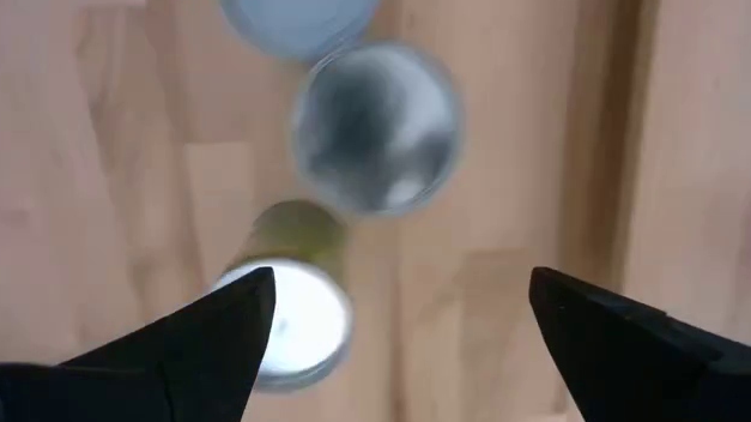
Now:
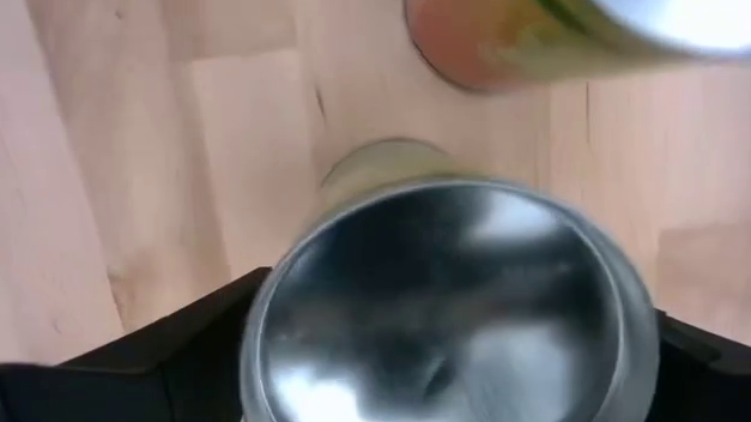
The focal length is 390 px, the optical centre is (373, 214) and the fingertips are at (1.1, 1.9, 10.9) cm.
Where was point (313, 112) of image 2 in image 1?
[256, 180]
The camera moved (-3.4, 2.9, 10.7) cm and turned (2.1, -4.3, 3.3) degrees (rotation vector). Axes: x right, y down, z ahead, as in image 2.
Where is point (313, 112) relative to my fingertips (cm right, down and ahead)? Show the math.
In image 1: (256, 180)
Lens distortion: small
Without the rotation = (256, 180) rotated by (-2.1, 4.3, -3.3) degrees = (286, 201)
Parallax in y = 201 - 112 = 89 px
Pixels from centre = 201 - 214 = -13 px
Depth = (focal length · move down - pixels from centre · move ahead) / parallax = (390 · 2.9 - (-13) · 10.7) / 89 = (1131 - (-139.1)) / 89 = 1270.1 / 89 = 14.3 cm
Right of the camera = (x - centre x) · depth / focal length = (313 - 373) · 14.3 / 390 = -2.2 cm
Down from the camera = (y - centre y) · depth / focal length = (112 - 214) · 14.3 / 390 = -3.7 cm
From the fingertips = (right, down, depth) - fingertips = (-2.2, -3.7, 14.3) - (1.1, 1.9, 10.9) = (-3.3, -5.6, 3.4) cm
Is that point where the fingertips would close? no
